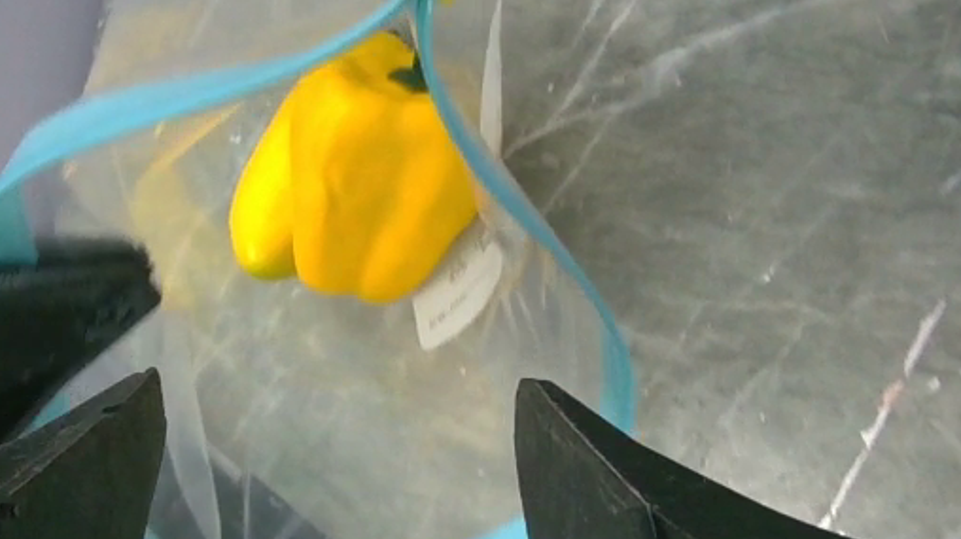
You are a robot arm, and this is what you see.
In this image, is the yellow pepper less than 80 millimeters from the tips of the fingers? no
